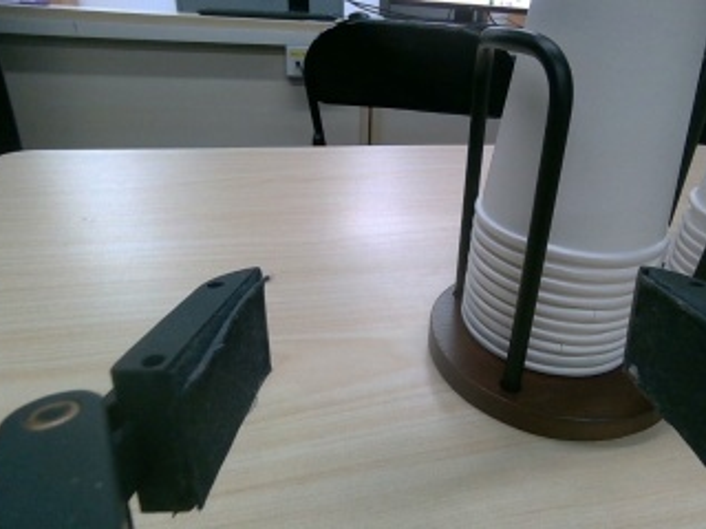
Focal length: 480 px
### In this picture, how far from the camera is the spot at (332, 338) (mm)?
225

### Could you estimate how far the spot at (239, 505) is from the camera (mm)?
151

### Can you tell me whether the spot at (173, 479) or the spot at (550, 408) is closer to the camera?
spot at (173, 479)

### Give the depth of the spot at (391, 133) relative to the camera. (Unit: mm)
1627

